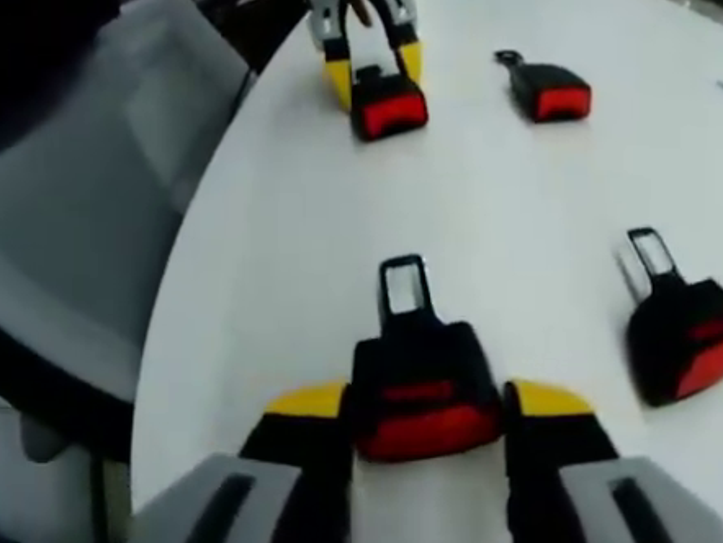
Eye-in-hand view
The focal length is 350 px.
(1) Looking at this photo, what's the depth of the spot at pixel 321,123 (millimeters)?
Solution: 275 mm
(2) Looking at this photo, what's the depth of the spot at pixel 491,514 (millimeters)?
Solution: 96 mm
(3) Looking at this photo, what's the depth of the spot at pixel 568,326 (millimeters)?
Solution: 128 mm
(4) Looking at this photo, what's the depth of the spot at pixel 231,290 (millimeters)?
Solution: 190 mm
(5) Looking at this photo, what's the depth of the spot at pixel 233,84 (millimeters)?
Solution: 381 mm
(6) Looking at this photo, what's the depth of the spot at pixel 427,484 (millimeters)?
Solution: 110 mm
